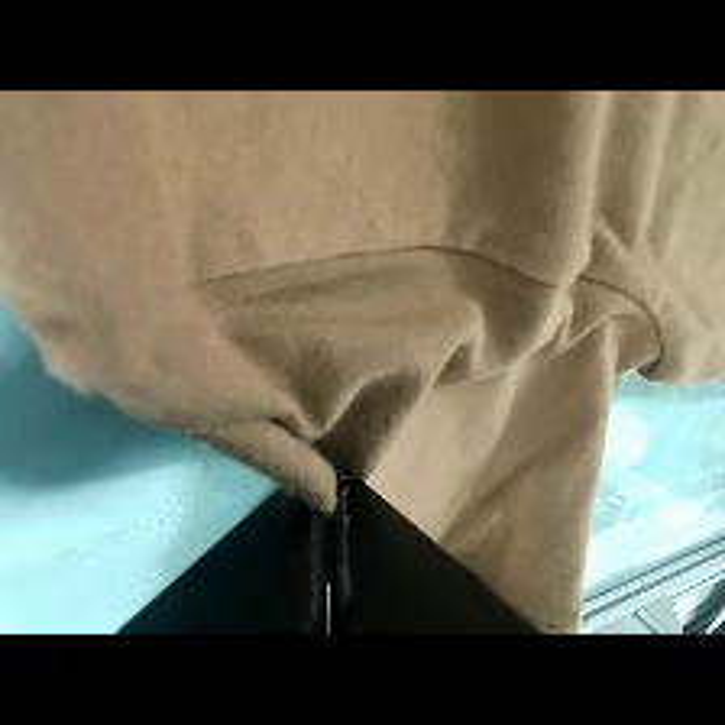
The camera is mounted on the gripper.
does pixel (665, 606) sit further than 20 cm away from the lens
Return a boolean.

True

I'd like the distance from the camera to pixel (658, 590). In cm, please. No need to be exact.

About 38 cm

